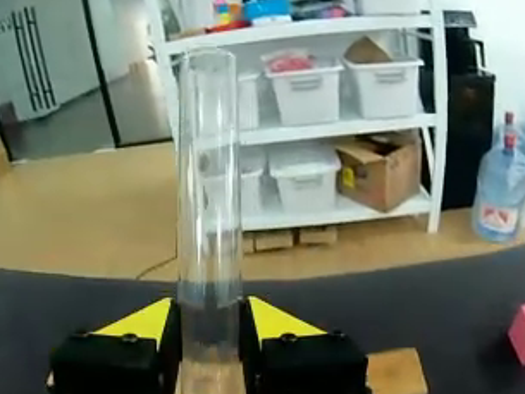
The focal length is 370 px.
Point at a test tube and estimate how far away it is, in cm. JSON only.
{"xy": [207, 289], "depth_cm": 9.2}
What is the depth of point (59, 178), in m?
3.132
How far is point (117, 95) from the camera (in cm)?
343.7
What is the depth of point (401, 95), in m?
1.305
